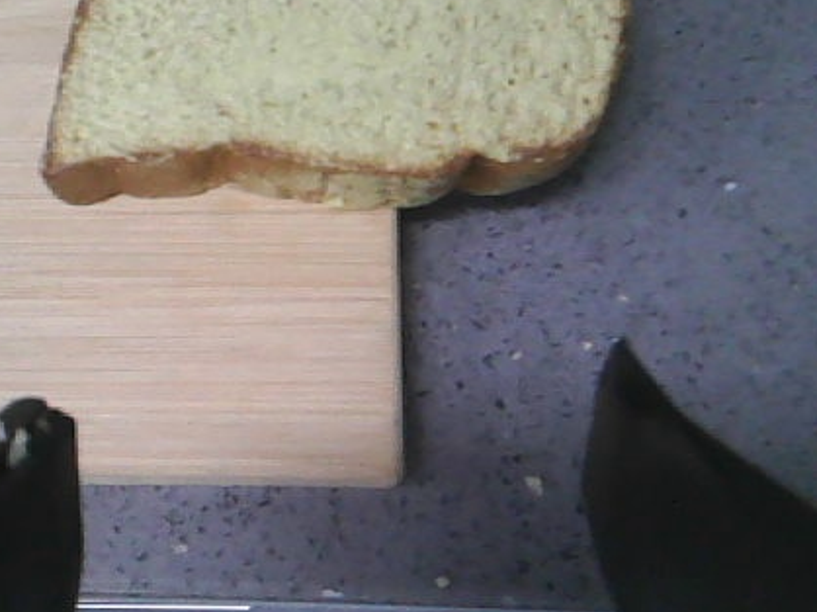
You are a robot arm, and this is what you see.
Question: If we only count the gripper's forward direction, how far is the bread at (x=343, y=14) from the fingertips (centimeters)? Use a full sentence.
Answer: Moving straight along its axis, the tool tip reaches the level of the bread at (x=343, y=14) after 14.7 cm.

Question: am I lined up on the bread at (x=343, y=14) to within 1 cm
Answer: No

